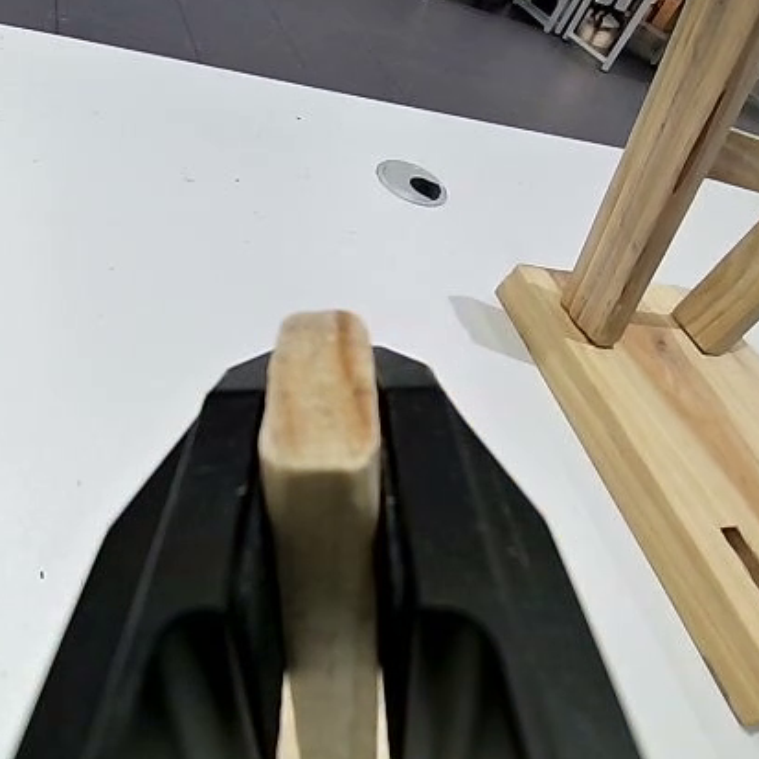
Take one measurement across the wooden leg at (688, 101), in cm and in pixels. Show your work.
Actual size ≈ 3.7 cm
Edge pixels: (653, 84), (733, 122)
Size in pixels = √((733 - 653)² + (122 - 84)²) = 89 px
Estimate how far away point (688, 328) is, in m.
0.37
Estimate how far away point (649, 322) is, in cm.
36.3
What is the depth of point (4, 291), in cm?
24.1
